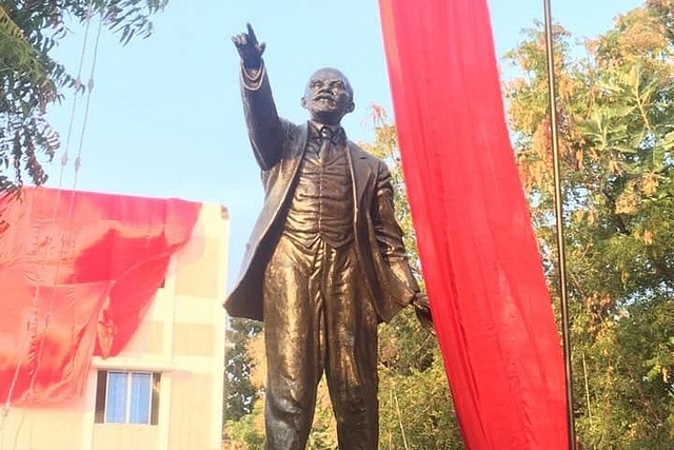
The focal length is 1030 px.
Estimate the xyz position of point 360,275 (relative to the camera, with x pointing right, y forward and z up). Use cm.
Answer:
(10, 431, -21)

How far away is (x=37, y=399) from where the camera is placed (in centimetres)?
1936

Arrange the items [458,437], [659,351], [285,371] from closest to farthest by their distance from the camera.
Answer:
[285,371]
[659,351]
[458,437]

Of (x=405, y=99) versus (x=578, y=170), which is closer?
(x=405, y=99)

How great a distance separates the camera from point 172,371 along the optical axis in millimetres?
19984

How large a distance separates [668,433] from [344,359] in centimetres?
817

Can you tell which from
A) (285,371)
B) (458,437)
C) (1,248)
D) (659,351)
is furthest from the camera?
(1,248)

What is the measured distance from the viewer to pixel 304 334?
419cm

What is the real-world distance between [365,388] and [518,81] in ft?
31.9

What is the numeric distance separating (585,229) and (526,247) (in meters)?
8.42

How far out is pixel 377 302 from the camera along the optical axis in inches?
171

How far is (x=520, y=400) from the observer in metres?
4.19

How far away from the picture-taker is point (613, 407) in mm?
12055

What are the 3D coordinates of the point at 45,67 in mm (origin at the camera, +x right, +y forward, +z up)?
(-2067, 7328, 1114)

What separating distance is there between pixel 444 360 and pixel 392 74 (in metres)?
1.28

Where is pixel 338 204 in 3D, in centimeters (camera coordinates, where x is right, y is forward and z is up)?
(1, 434, 8)

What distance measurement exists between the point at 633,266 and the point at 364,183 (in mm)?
8244

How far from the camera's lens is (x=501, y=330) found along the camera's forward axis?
4.28 meters

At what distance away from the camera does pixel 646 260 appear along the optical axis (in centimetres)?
1186

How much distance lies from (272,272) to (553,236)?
8650mm

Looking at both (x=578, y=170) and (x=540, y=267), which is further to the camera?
(x=578, y=170)

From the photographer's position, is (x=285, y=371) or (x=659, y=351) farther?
(x=659, y=351)

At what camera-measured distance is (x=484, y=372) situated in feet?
13.8
